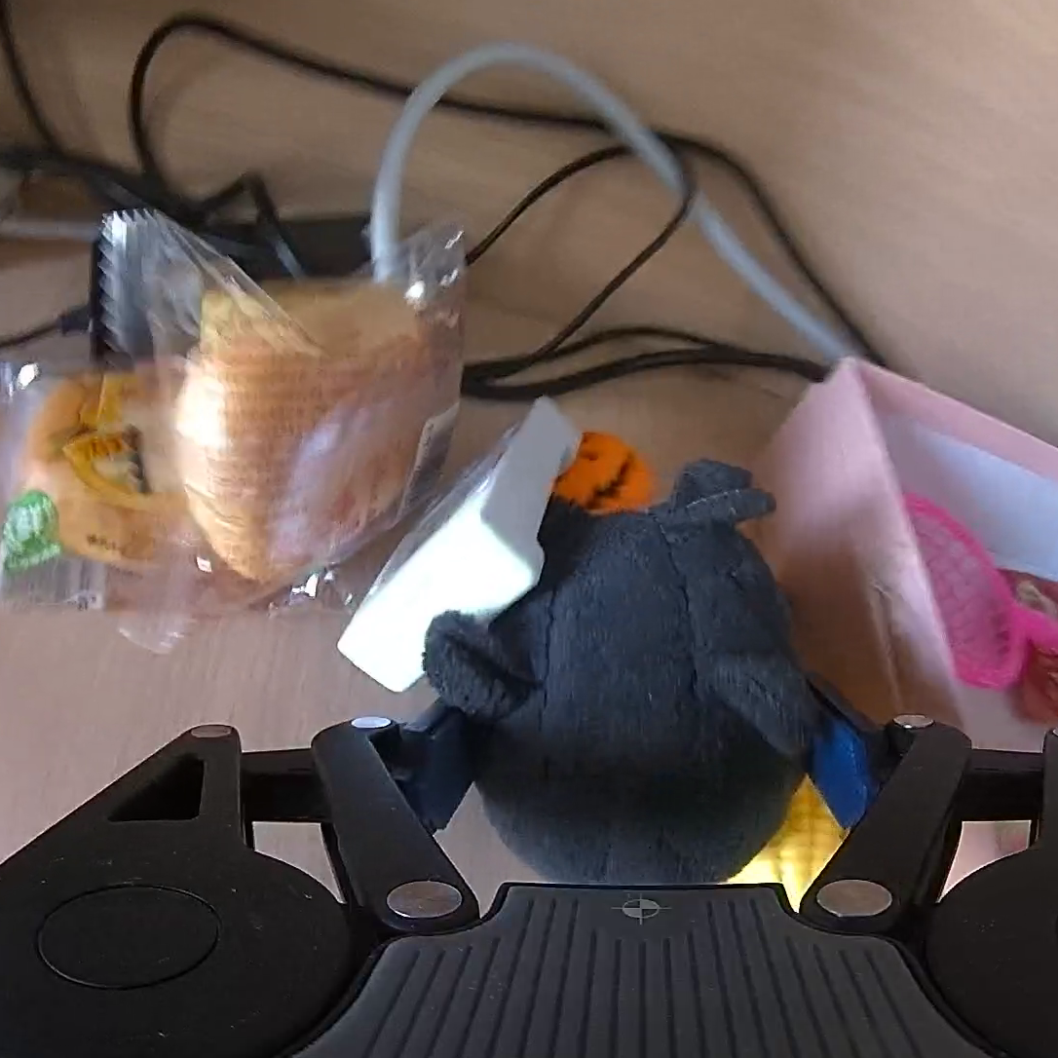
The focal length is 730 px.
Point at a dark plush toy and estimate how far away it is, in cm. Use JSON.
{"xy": [644, 714], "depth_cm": 11.6}
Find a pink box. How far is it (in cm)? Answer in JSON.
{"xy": [871, 437], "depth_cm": 20.6}
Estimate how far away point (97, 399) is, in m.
0.145
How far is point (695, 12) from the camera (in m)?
0.209
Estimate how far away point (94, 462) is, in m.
0.137
